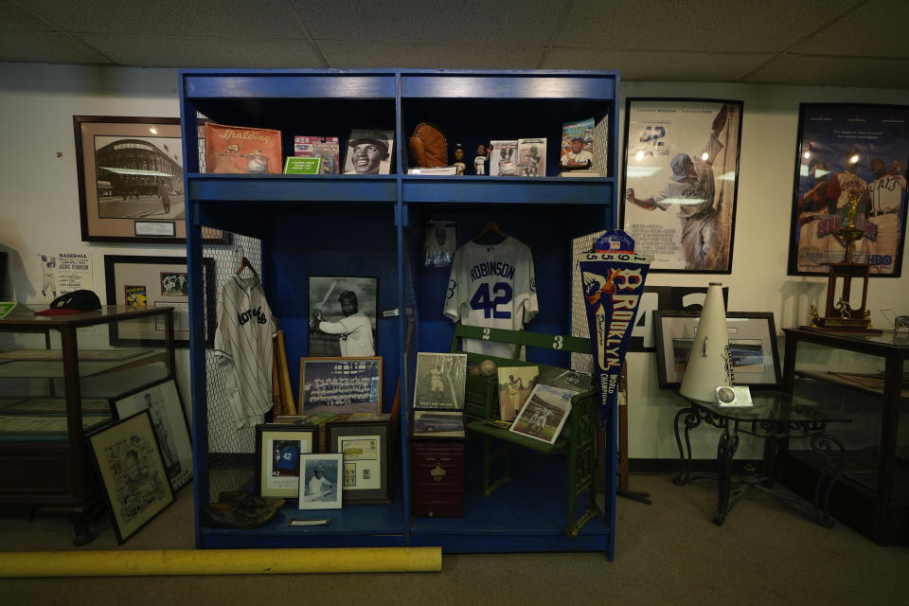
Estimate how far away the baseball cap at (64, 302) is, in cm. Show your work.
Edges: (36, 313), (102, 306)
Physical size ≈ 38.3 cm
Apparent size = √((102 − 36)² + (313 − 306)²) = 66 px
Focal length ≈ 390 px
Distance = focal length × physical size ÷ apparent size = 390 × 38.3 ÷ 66 = 226.3 cm
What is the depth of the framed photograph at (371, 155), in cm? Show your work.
Edges: (345, 152), (392, 152)
Physical size ≈ 25.6 cm
Apparent size = 392 − 345 = 47 px
Distance = focal length × physical size ÷ apparent size = 390 × 25.6 ÷ 47 = 212.4 cm
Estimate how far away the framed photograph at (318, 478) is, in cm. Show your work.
Edges: (321, 453), (321, 510)
Physical size ≈ 31.0 cm
Apparent size = 510 − 453 = 57 px
Distance = focal length × physical size ÷ apparent size = 390 × 31.0 ÷ 57 = 212.1 cm
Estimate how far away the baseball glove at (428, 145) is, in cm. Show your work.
Edges: (428, 123), (428, 168)
Physical size ≈ 24.7 cm
Apparent size = 168 − 123 = 45 px
Distance = focal length × physical size ÷ apparent size = 390 × 24.7 ÷ 45 = 214.1 cm
